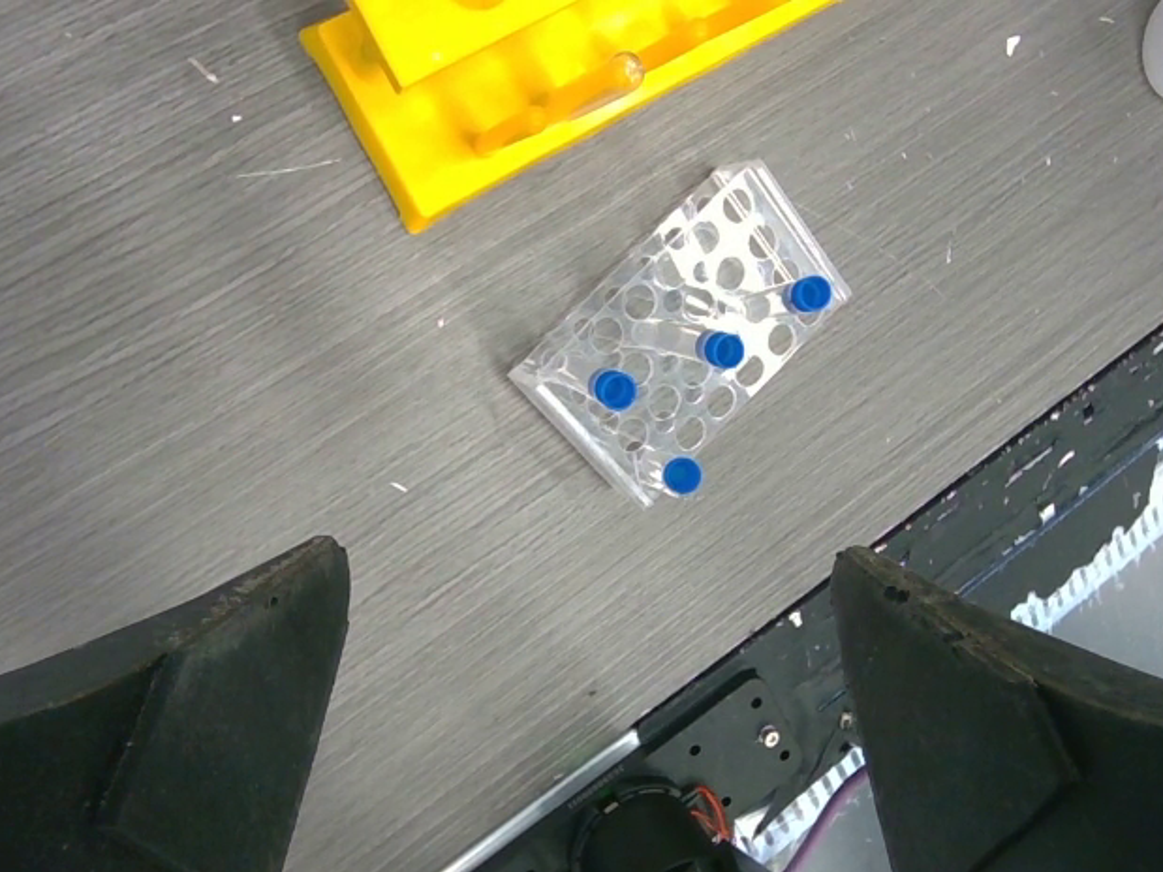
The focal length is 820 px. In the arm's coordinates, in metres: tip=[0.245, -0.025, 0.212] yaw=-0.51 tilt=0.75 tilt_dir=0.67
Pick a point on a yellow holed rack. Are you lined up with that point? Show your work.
Yellow holed rack: pixel (476, 83)
Where the gripper would land if it went straight down: (427, 411)
Gap right in the image: about 0.018 m
Gap up in the image: about 0.125 m
Image right, in the arm's axes = (cos(yaw), sin(yaw)) = (cos(-0.51), sin(-0.51)) = (0.873, -0.488)
Image up, in the arm's axes = (-sin(yaw), cos(yaw)) = (0.488, 0.873)
Move = gap right * image right + gap up * image up = 0.018 * (0.873, -0.488) + 0.125 * (0.488, 0.873) = (0.077, 0.100) m
Target = tip + move = (0.245, -0.025) + (0.077, 0.100) = (0.322, 0.075) m
Distance to move = sqrt(0.077^2 + 0.100^2) = 0.126 m
Lined up (within 0.02 m)? 0.126 >= 0.02, so no
